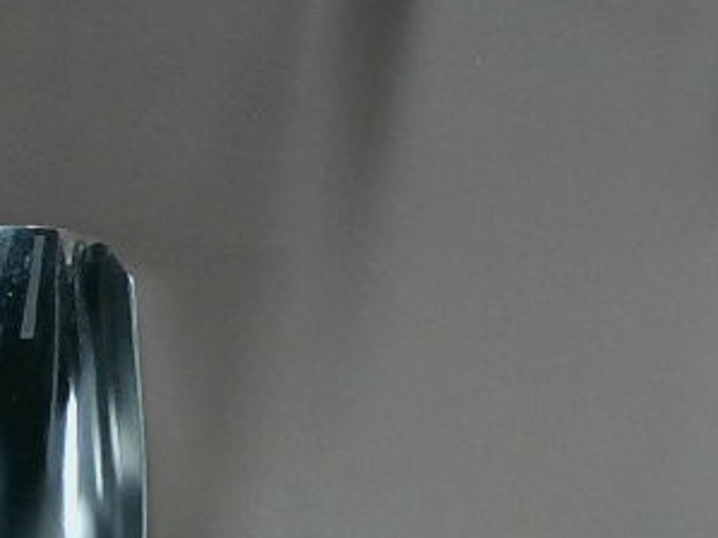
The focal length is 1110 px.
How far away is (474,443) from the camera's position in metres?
0.35

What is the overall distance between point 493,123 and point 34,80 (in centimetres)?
14.7

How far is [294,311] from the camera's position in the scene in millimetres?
354

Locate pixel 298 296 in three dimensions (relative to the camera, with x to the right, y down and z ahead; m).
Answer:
(-0.019, 0.009, 0.355)

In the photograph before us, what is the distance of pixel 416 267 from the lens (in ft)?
1.17

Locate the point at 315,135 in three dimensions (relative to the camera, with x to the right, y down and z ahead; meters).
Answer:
(-0.014, -0.043, 0.356)

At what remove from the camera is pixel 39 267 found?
34.2cm

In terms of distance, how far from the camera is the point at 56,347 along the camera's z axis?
0.34 metres

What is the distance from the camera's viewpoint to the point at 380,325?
1.163ft

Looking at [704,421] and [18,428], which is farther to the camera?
[704,421]

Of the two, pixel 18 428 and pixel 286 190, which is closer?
pixel 18 428

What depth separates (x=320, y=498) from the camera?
0.35 metres

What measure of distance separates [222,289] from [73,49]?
0.296 feet

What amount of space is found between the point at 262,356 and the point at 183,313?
0.094 ft

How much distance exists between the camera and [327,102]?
1.168 feet

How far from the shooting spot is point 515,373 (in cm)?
35.4

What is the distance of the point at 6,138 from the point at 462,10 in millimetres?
151

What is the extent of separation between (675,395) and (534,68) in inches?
4.51

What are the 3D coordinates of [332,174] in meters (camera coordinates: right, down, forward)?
(-0.008, -0.030, 0.355)

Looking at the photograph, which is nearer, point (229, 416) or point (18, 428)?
point (18, 428)
